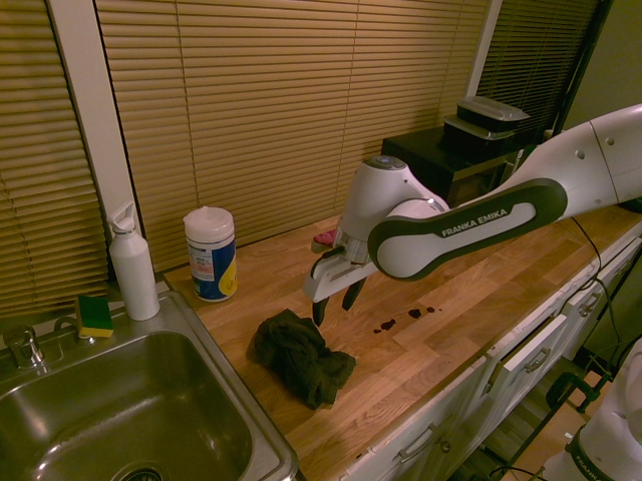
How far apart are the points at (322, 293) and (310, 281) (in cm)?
3.1
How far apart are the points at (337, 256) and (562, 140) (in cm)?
36.8
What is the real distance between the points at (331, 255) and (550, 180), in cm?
33.8
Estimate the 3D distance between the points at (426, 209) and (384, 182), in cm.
7.6
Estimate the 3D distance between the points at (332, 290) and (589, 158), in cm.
43.0
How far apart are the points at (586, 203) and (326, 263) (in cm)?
37.8
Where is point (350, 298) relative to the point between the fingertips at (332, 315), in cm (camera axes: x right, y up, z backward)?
3.8, 3.4, -0.8
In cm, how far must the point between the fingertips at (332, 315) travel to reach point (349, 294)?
5.6
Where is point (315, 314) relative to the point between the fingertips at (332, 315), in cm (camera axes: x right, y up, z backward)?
-3.5, 1.0, 4.3
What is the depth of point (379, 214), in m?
0.645
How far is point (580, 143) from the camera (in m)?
0.483
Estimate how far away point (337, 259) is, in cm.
69.7
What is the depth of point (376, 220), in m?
0.652
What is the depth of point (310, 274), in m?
0.693
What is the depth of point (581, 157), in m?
0.477
